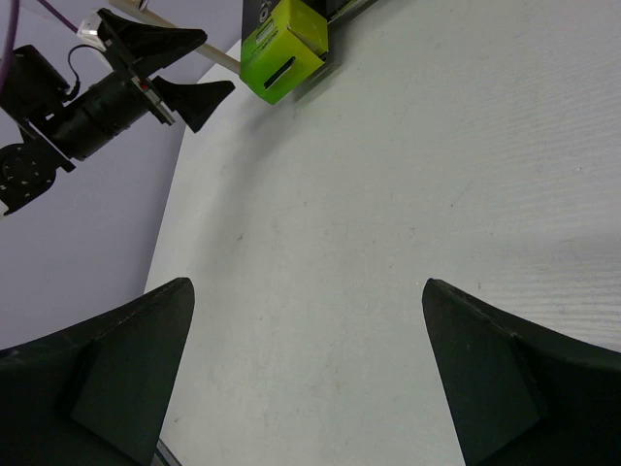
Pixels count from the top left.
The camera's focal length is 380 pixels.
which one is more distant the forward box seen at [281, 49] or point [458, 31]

Farther: the forward box seen at [281, 49]

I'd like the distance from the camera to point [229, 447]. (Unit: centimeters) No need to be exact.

It's about 39 cm away.

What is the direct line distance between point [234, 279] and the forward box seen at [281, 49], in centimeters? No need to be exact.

27 cm

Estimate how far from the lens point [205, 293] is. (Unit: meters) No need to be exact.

The camera is 0.55 m from point [205, 293].

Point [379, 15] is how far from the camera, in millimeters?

That's 387 mm.

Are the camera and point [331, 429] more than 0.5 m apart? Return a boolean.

False

